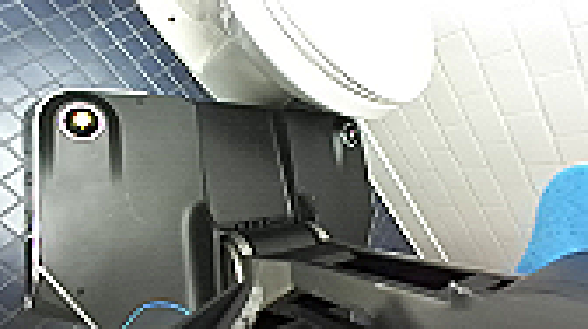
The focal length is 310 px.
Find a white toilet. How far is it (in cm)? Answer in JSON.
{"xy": [337, 54], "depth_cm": 48.8}
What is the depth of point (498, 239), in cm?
100.9
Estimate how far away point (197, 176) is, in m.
0.520
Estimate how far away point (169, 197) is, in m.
0.488
